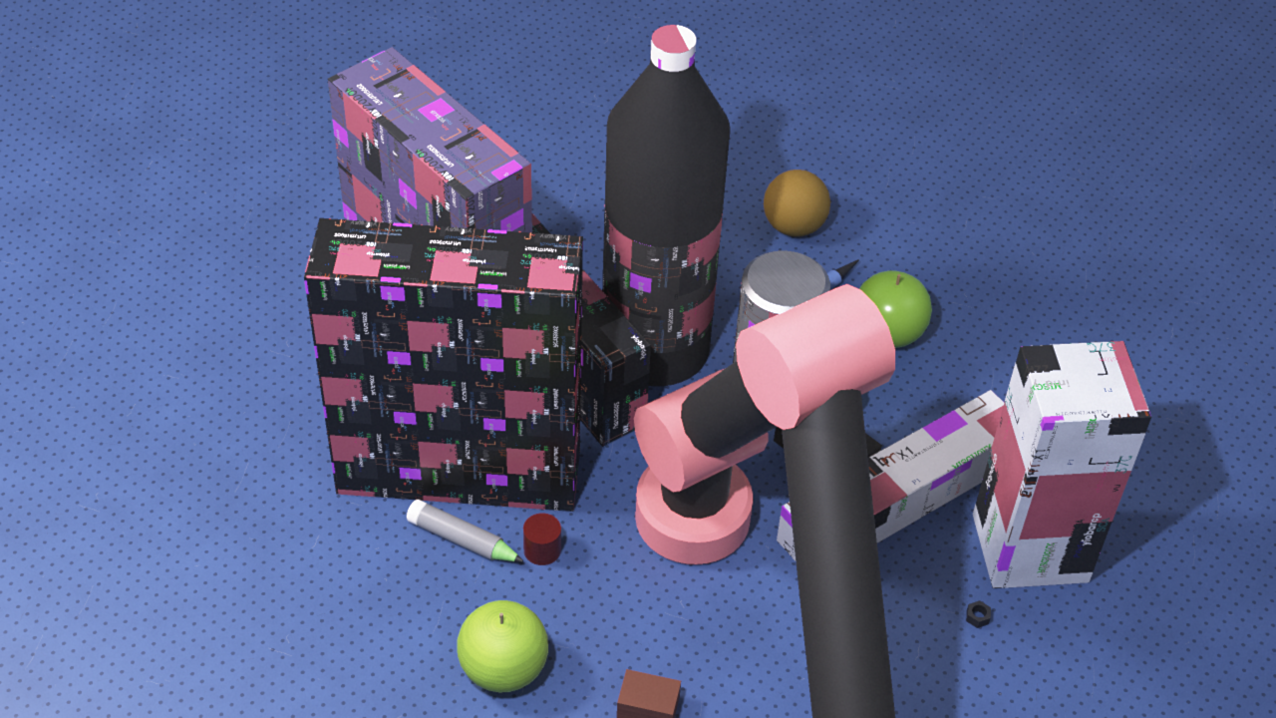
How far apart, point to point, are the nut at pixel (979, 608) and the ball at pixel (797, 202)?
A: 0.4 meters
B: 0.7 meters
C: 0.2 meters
A
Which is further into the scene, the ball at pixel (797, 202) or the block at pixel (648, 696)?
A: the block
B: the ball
B
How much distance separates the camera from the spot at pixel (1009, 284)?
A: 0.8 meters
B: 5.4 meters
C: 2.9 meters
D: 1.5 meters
D
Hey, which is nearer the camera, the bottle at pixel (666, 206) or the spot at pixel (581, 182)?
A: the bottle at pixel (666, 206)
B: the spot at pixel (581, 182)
A
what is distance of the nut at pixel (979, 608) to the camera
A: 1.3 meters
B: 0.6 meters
A
